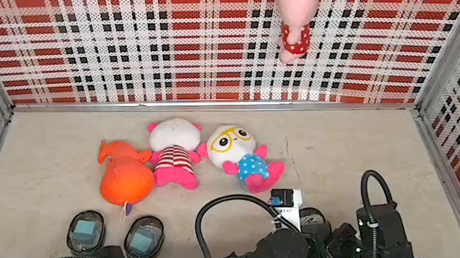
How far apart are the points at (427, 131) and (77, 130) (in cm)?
96.7
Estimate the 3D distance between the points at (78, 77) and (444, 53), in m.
0.967
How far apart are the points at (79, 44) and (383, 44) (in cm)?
78.3
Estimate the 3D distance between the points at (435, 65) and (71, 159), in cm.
98.3
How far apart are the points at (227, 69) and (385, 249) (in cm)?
69.6
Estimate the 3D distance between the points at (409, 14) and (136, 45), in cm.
67.3
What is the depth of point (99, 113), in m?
1.255
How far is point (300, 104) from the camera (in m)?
1.300
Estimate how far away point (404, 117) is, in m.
1.233
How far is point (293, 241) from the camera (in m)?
0.643
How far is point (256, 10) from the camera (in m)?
1.060
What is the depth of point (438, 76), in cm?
116.7
